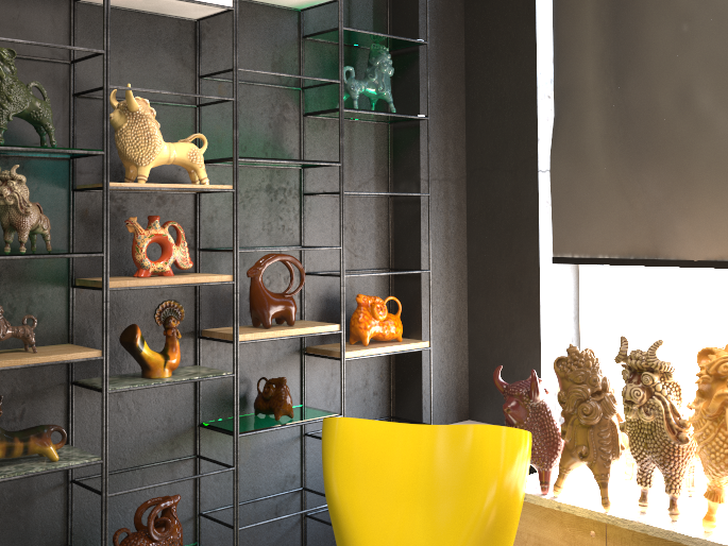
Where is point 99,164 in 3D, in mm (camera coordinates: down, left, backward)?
(-394, 947, -3419)

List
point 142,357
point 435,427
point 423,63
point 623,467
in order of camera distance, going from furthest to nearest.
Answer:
point 423,63
point 623,467
point 142,357
point 435,427

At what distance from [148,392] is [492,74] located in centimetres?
203

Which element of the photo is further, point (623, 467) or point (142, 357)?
point (623, 467)

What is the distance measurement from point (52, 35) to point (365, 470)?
1.83 meters

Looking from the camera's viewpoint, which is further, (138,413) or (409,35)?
(409,35)

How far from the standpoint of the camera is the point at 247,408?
387 centimetres

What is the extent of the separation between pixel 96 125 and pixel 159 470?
1293 mm

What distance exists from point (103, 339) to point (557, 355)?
1.98 meters

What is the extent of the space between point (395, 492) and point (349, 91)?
1789 millimetres

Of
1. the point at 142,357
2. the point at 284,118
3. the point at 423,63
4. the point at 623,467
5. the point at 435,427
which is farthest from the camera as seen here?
the point at 423,63

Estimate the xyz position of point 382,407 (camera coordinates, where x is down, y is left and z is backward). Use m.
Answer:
(0.60, -0.09, -4.34)

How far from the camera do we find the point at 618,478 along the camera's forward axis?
11.5 ft

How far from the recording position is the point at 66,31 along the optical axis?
332cm

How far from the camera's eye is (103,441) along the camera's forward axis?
319 cm

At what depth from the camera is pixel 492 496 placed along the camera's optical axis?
2719 mm

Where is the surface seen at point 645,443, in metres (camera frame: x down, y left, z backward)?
(0.54, -0.90, -3.02)

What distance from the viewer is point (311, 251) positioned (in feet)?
13.3

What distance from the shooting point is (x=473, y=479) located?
2742 millimetres

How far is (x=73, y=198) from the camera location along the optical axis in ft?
11.0

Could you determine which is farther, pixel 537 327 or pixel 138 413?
pixel 537 327

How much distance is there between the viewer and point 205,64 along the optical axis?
3.68 m

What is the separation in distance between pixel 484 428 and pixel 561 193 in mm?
1517
